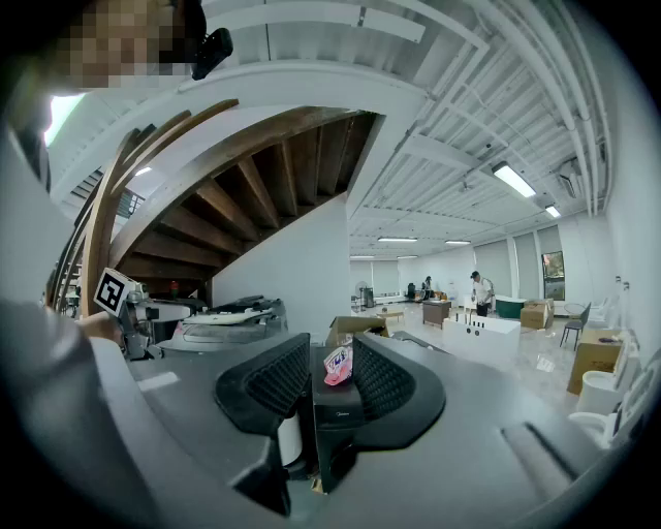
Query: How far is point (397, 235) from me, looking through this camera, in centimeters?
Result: approx. 432.4 cm
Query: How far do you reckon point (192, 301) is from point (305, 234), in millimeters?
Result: approx. 1492 mm
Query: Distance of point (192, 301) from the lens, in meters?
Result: approx. 1.275 m
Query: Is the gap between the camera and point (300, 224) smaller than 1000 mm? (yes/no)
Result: no
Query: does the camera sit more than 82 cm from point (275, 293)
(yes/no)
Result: yes
